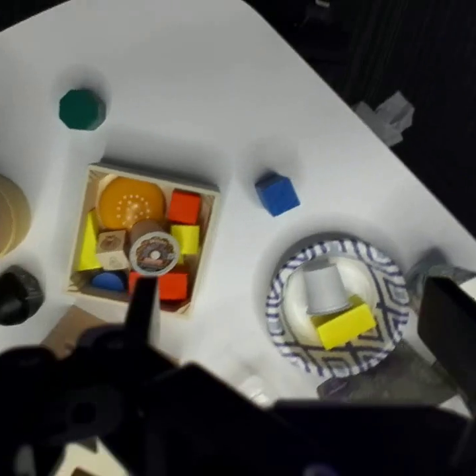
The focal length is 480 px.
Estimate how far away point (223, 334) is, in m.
0.559
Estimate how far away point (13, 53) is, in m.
0.499
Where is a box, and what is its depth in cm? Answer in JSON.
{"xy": [102, 172], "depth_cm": 48.9}
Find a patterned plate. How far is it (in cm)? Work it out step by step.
Location: (349, 359)
Endpoints: (265, 316), (408, 300)
Apparent span = sqrt((408 - 265)^2 + (316 - 300)^2) = 144 px
Real span ≈ 15.2 cm
Depth = focal length * real span / apparent span = 480 * 15.2 / 144 = 50.7 cm
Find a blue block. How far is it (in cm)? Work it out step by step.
Location: (276, 192)
Endpoints: (261, 200), (292, 186)
Apparent span = sqrt((292 - 261)^2 + (200 - 186)^2) = 34 px
Real span ≈ 3.2 cm
Depth = focal length * real span / apparent span = 480 * 3.2 / 34 = 45.2 cm
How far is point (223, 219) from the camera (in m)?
0.533
